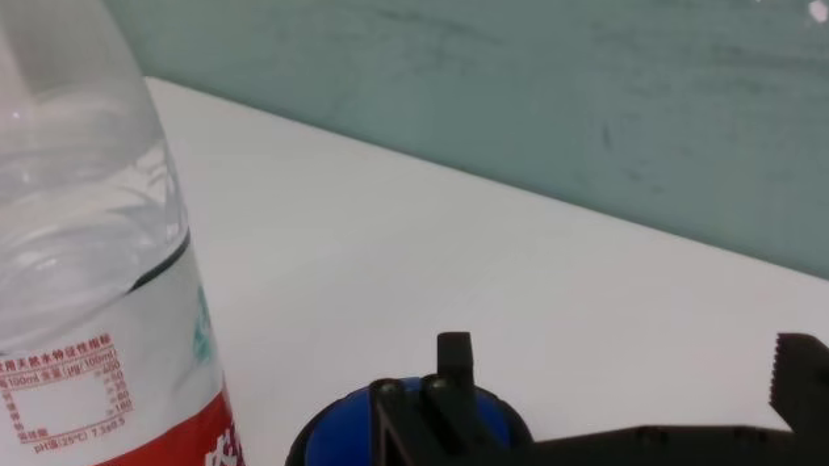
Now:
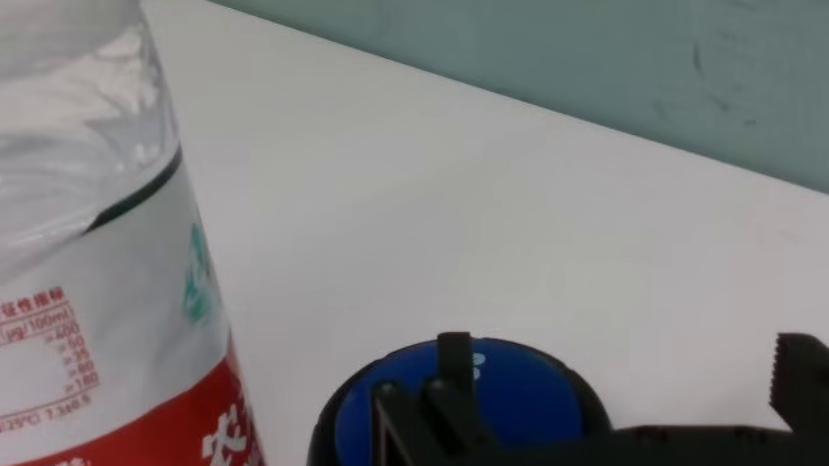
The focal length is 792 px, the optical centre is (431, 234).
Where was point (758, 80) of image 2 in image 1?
[658, 153]
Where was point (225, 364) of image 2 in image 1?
[221, 395]
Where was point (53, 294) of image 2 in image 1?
[102, 339]
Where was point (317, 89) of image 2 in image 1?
[272, 163]
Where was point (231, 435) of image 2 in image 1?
[226, 453]
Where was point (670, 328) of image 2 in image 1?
[588, 367]
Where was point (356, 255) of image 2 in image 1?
[315, 313]
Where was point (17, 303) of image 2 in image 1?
[76, 347]
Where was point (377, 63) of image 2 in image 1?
[328, 138]
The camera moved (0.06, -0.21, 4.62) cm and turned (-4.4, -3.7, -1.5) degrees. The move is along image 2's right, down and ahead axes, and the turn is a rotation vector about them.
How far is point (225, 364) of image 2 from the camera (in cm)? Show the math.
In image 1: (221, 395)
Lens distortion: small
Corrected for the turn = (221, 395) rotated by (4.4, 3.7, 1.5) degrees = (274, 326)
Disparity in x = 274 - 225 = 49 px
Pixels from centre = 274 - 431 = -157 px
Depth = (focal length * move right - pixels from centre * move ahead) / disparity = (792 * 0.06 - (-157) * 4.62) / 49 = (47.52 - (-725.34)) / 49 = 772.86 / 49 = 15.8 cm
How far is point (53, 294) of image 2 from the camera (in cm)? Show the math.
In image 1: (102, 339)
Lens distortion: small
Corrected for the turn = (102, 339) rotated by (4.4, 3.7, 1.5) degrees = (161, 268)
Disparity in x = 161 - 53 = 108 px
Pixels from centre = 161 - 431 = -270 px
Depth = (focal length * move right - pixels from centre * move ahead) / disparity = (792 * 0.06 - (-270) * 4.62) / 108 = (47.52 - (-1247.4)) / 108 = 1294.92 / 108 = 12.0 cm
